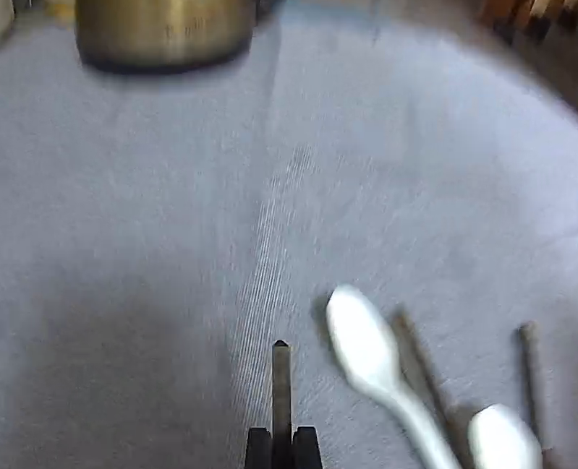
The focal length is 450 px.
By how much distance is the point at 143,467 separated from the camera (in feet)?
0.557

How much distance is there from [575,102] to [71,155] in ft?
8.332

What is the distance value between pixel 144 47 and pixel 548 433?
1.292 feet

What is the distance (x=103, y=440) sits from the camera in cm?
17.5

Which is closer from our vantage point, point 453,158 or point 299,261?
point 299,261

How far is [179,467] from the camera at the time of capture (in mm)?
173

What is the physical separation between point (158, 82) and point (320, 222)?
0.685 ft

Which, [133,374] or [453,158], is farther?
[453,158]

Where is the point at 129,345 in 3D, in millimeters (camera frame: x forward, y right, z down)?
(209, -81, 54)

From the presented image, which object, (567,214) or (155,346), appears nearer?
(155,346)

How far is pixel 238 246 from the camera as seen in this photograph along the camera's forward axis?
10.26 inches

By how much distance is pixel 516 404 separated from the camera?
0.711 ft

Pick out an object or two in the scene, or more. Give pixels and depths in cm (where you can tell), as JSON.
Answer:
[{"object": "round table", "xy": [22, 193], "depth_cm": 26.9}, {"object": "dark chopstick", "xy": [281, 394]}]

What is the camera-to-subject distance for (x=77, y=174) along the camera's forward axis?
28.6 centimetres

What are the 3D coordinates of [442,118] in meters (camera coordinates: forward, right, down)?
(0.402, 0.146, -0.116)

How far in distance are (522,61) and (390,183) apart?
8.892 feet

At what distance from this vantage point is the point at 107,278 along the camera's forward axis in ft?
0.765

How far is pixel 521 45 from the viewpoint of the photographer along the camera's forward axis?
236.8cm
